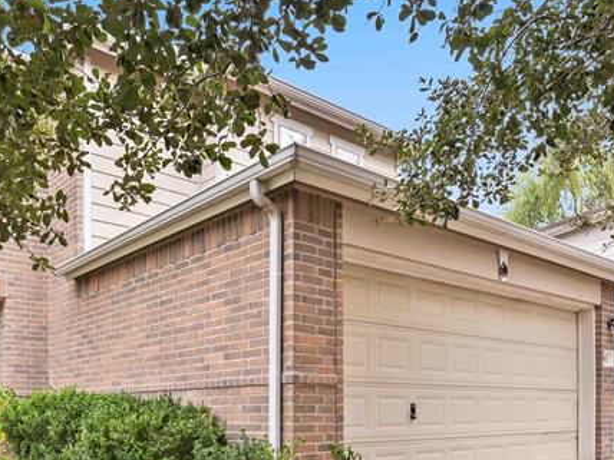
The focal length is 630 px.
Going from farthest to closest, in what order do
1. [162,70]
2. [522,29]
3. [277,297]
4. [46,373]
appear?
[46,373] > [277,297] > [522,29] > [162,70]

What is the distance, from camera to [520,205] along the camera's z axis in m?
18.6

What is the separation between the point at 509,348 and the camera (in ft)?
24.3

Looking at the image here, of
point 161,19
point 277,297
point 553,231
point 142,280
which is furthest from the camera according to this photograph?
point 553,231

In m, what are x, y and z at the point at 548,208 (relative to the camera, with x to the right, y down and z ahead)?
(6.11, -0.44, 17.58)

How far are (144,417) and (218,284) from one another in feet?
4.25

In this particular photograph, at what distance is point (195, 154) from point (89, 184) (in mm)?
5948

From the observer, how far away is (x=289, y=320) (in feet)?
15.3

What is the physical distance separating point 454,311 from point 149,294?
124 inches

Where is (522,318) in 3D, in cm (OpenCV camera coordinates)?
(244, 108, 765)

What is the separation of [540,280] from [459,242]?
1.67 metres

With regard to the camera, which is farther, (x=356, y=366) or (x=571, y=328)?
(x=571, y=328)

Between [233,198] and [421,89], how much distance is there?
1.62 m

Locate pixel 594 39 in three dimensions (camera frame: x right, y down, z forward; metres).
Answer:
(1.47, -0.97, 3.70)

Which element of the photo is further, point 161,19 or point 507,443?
point 507,443

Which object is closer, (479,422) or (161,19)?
(161,19)

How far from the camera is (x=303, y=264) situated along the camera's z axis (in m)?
4.79

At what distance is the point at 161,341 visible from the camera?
5.98 m

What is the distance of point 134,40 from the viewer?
227 centimetres

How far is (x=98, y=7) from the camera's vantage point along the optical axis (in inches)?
102

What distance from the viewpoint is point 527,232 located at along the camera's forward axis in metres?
7.07

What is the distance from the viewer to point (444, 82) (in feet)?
15.2

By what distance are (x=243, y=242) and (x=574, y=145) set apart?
2.66 m
